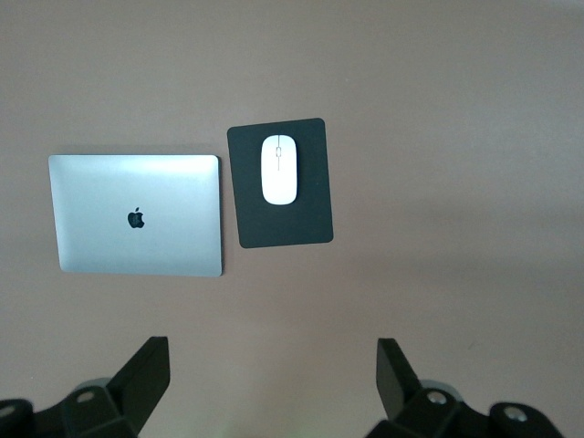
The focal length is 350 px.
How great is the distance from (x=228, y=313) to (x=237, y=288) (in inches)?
2.02

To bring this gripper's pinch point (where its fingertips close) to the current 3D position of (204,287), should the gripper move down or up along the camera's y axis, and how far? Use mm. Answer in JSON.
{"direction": "down", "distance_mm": 56}

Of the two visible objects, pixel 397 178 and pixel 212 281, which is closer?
pixel 397 178

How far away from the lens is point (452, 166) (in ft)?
1.908

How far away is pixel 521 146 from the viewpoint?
569mm

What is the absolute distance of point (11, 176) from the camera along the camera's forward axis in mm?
635

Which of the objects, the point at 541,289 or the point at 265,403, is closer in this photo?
the point at 541,289

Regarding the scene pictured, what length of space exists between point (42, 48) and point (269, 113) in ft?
1.321

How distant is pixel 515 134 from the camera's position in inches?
22.32

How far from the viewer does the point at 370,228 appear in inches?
23.90

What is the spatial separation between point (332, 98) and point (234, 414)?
0.613m

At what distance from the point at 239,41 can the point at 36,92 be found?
1.199 ft

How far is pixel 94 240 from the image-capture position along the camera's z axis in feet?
2.087

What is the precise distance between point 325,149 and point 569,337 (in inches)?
21.22

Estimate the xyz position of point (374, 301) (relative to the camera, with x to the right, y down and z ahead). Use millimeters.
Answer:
(141, 140, 627)

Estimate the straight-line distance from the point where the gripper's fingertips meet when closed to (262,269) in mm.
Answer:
470

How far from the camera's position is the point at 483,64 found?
55.4cm

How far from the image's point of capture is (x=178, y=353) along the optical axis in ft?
2.194

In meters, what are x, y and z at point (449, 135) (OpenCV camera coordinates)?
(0.252, -0.143, 0.574)

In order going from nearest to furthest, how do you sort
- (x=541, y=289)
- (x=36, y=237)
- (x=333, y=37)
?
1. (x=333, y=37)
2. (x=541, y=289)
3. (x=36, y=237)

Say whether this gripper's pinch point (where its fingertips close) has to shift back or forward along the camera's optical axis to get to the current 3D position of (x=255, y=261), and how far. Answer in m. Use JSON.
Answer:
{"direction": "forward", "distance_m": 0.465}

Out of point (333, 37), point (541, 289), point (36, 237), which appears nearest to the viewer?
point (333, 37)

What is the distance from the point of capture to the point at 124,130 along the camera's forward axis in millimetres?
608

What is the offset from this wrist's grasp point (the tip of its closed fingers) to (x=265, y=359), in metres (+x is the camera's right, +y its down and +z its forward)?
(-0.045, 0.192, 0.495)

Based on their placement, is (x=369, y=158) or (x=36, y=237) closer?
(x=369, y=158)

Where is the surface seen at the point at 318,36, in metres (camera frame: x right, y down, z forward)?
(0.039, -0.298, 0.563)

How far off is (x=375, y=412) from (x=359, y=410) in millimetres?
30
